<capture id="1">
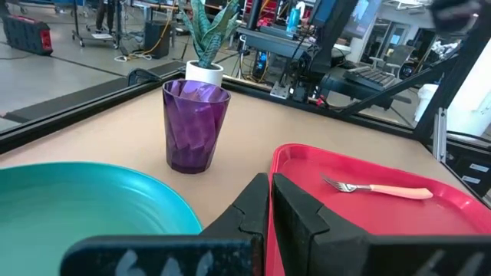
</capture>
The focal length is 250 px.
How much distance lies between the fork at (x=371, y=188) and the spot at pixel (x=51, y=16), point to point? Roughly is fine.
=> 257 inches
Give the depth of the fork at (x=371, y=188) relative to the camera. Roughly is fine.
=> 17 inches
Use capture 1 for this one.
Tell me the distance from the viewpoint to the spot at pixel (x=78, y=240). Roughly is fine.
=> 9 inches
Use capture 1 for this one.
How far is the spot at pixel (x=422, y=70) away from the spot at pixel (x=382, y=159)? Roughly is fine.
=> 13 inches
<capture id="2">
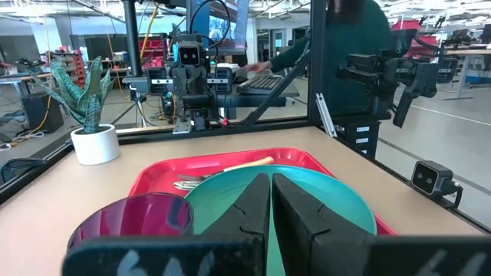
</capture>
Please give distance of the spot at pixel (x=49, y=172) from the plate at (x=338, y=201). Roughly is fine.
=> 24 inches
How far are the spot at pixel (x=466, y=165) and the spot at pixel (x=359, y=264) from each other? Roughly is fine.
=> 114 inches
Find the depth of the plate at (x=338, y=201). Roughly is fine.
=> 14 inches
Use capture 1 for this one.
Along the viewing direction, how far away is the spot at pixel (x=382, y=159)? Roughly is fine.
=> 22 inches
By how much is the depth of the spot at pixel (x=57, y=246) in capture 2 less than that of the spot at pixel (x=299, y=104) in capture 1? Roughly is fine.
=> 15 inches
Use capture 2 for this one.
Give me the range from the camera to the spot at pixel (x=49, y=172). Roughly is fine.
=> 22 inches
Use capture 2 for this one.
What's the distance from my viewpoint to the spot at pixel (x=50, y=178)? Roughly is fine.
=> 21 inches
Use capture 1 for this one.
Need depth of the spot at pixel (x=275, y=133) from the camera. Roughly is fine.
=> 22 inches
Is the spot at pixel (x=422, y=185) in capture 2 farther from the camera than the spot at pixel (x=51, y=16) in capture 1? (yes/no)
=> no
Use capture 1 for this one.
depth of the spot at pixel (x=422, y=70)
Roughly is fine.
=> 27 inches
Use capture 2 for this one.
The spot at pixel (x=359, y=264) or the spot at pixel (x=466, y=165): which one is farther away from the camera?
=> the spot at pixel (x=466, y=165)
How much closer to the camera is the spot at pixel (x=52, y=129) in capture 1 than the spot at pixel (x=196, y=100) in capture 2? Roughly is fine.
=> 13 inches
